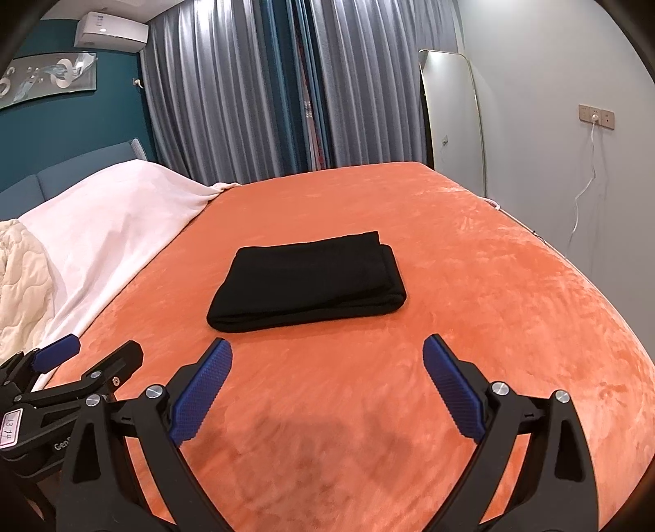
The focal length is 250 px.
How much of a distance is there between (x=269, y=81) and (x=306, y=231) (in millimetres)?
1640

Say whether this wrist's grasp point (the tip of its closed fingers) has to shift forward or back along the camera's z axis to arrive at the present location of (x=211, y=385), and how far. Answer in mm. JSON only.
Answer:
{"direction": "back", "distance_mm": 35}

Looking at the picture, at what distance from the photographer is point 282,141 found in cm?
178.5

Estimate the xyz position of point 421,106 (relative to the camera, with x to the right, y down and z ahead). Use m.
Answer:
(0.767, -1.295, 1.619)

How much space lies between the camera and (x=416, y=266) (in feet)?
1.518

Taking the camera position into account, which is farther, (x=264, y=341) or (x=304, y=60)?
(x=304, y=60)

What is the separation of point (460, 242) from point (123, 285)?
0.932 meters

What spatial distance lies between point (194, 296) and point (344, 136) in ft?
5.668

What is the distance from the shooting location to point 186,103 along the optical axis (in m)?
1.536

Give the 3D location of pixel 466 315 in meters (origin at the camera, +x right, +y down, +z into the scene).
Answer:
(0.213, 0.073, 0.334)

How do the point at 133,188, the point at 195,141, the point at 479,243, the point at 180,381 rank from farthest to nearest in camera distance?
the point at 195,141 > the point at 133,188 > the point at 479,243 > the point at 180,381

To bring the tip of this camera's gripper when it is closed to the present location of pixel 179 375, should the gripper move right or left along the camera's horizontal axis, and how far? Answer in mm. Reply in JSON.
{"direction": "left", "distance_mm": 61}

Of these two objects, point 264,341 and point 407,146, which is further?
point 407,146

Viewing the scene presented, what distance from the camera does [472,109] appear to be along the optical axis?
157.0cm

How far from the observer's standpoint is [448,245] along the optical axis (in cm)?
51.0

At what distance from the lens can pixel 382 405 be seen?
24.4 centimetres

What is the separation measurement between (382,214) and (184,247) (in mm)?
646

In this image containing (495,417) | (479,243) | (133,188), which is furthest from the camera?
(133,188)

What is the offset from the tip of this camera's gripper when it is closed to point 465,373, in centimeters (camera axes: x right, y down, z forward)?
(5.4, 0.6, -4.7)

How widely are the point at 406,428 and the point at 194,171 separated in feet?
7.638

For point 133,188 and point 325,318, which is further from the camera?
point 133,188

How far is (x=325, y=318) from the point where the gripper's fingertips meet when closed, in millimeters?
247

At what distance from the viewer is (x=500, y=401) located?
61mm

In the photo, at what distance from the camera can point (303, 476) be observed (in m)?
0.182

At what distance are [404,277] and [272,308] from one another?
0.784 ft

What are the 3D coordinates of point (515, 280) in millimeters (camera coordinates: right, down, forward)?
(352, 26, 370)

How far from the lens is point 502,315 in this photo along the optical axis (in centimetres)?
31.4
